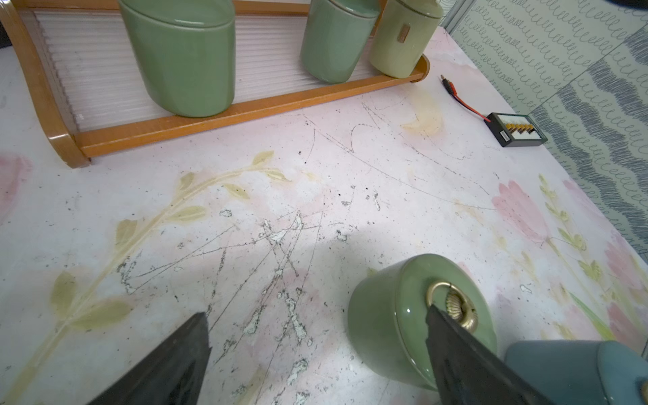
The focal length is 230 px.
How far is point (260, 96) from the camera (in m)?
0.269
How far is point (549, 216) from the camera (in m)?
0.377
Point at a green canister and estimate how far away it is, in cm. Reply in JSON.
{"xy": [392, 298], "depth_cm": 13.9}
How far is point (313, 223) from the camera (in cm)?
22.6
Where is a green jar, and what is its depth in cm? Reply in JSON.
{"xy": [181, 34], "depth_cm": 15.1}
